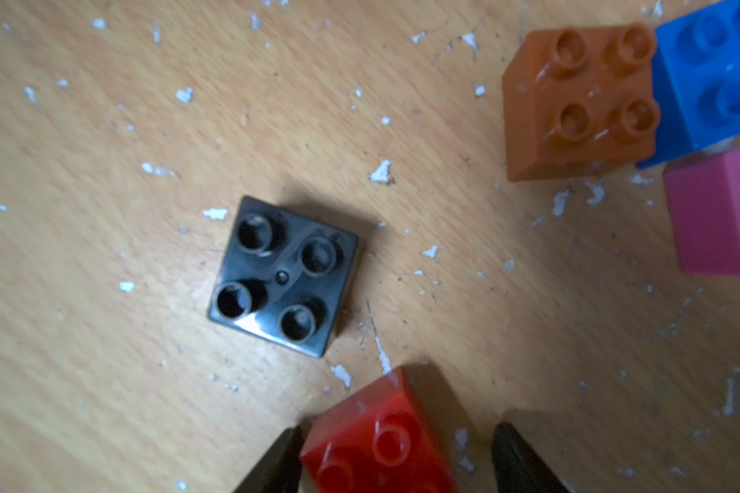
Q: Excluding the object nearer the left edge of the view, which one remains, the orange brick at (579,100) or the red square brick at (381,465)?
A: The orange brick
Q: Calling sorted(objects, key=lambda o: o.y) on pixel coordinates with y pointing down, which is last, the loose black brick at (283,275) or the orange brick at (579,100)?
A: The loose black brick
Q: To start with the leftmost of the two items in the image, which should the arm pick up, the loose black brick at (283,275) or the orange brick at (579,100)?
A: The loose black brick
